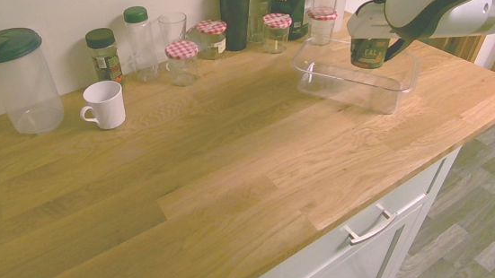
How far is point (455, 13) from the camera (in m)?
0.478
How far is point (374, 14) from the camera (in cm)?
64.5
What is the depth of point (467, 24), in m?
0.493
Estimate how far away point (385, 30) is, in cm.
68.9
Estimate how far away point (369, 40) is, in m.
0.726
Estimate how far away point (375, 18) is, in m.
0.653
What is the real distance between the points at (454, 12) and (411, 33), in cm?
5.6
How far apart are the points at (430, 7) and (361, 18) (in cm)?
19.9
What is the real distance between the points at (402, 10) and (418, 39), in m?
0.049
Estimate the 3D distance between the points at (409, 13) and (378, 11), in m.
0.161
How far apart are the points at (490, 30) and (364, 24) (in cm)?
19.8
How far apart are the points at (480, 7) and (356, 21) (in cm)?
21.5
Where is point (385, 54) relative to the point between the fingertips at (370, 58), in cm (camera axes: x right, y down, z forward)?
3.3, -1.0, -0.4
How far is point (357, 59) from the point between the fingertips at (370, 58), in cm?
4.3
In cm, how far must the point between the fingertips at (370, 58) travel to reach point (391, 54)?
4.3
